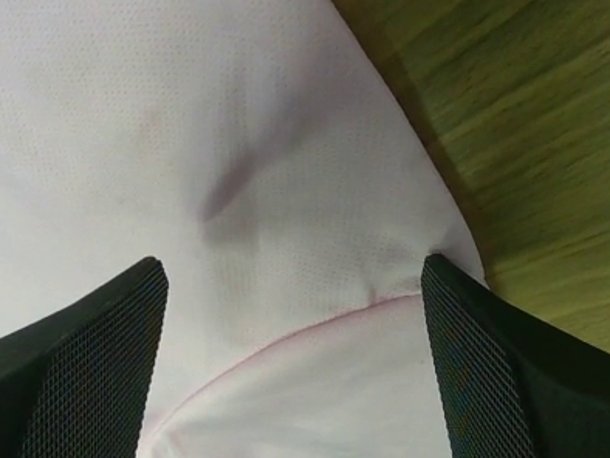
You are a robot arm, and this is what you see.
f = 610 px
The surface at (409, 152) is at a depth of 13.3 centimeters.
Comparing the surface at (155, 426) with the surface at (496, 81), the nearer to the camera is the surface at (496, 81).
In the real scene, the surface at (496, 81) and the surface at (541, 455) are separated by 7.0 centimeters, point to point.
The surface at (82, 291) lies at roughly 20.9 centimeters from the camera.
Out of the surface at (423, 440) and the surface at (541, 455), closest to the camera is the surface at (541, 455).
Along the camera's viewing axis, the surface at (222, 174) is 15.4 centimeters out.
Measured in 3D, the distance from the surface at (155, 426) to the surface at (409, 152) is 17.3 centimeters.
